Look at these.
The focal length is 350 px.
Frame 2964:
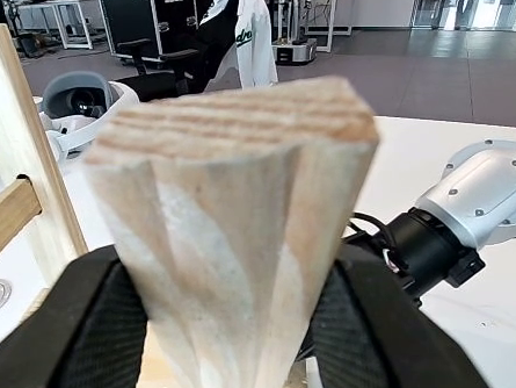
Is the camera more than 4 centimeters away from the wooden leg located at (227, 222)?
yes
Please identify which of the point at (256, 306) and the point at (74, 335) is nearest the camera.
the point at (74, 335)
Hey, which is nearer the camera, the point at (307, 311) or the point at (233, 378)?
the point at (307, 311)
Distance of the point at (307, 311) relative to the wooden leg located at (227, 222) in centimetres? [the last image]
3.0 centimeters
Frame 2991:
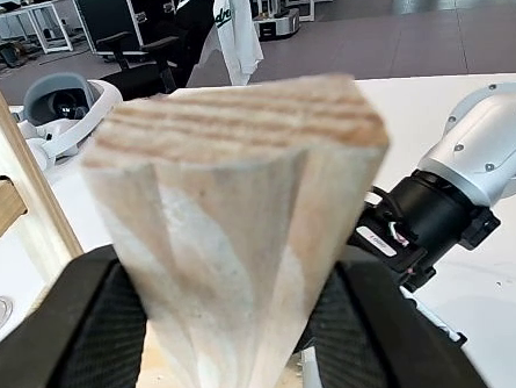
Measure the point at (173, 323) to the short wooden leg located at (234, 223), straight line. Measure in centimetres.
3.7 centimeters
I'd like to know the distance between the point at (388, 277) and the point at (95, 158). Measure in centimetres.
6.0 centimeters
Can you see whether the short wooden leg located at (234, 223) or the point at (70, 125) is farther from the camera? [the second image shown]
the point at (70, 125)
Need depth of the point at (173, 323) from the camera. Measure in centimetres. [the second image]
8.3 centimeters
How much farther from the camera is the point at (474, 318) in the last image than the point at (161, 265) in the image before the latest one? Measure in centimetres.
19.4 centimeters
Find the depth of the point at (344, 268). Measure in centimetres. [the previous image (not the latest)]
7.2 centimeters
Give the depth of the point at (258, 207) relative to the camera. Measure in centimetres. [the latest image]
6.3 centimeters
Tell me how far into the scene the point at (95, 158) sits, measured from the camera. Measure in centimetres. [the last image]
6.0 centimeters
